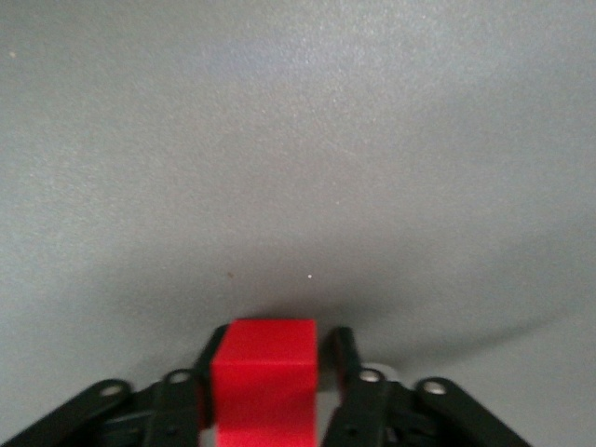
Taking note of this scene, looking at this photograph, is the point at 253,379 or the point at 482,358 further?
the point at 482,358

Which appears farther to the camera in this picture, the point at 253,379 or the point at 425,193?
the point at 425,193

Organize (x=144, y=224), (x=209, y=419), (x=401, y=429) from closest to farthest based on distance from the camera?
(x=401, y=429)
(x=209, y=419)
(x=144, y=224)

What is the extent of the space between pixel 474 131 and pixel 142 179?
0.431 feet

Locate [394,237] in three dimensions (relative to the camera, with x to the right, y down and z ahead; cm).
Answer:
(3.8, 0.5, 14.4)

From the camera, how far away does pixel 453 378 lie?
152 millimetres

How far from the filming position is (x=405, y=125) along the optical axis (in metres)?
0.139

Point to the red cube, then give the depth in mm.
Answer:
(264,377), 117 mm

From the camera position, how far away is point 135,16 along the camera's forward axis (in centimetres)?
13.4

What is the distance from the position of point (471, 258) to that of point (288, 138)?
88mm

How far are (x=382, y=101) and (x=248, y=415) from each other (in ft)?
0.402

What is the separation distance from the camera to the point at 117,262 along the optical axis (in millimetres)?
147

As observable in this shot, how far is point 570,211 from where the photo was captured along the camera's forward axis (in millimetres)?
142

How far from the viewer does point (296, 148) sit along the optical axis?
14.0 cm

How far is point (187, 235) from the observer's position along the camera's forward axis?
0.476ft

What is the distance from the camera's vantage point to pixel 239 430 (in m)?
0.120

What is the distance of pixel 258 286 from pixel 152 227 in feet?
0.160

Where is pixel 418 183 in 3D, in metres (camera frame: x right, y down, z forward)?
(0.046, -0.016, 0.141)
